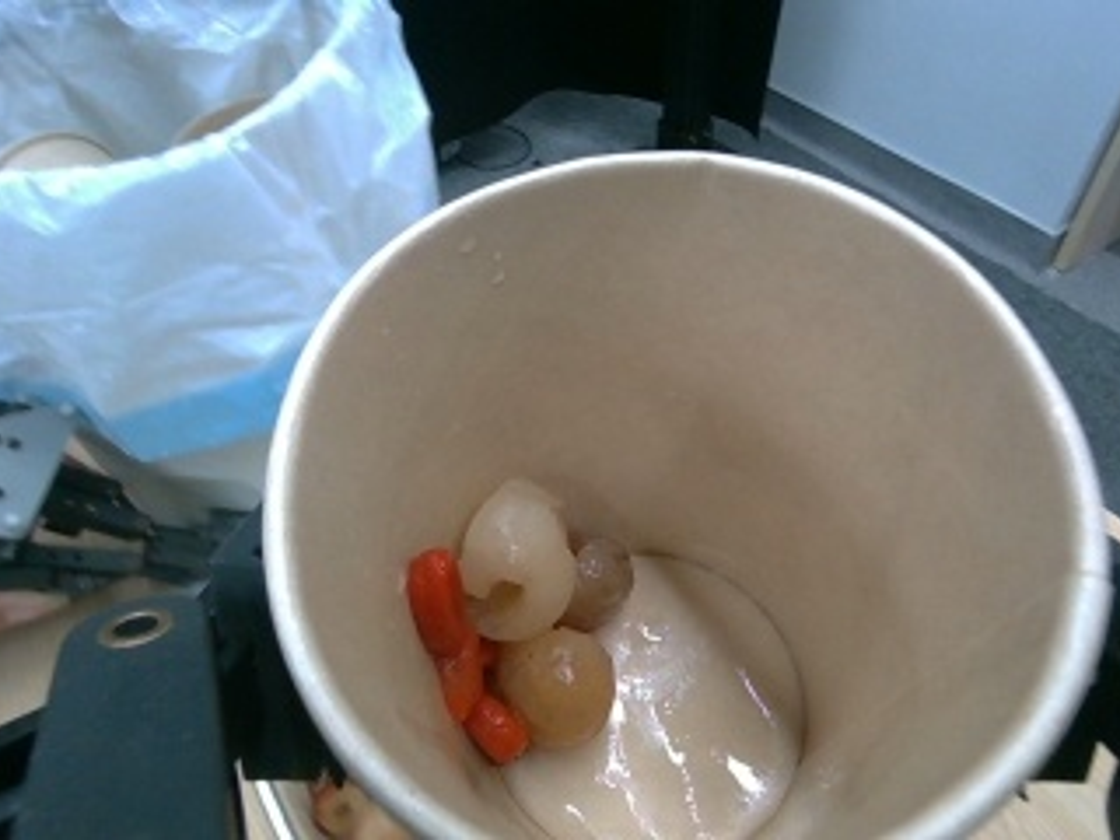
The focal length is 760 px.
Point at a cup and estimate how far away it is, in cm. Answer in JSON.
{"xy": [663, 330], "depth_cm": 11.8}
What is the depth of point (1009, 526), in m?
0.078
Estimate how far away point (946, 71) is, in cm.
146.3
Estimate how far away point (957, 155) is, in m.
1.532
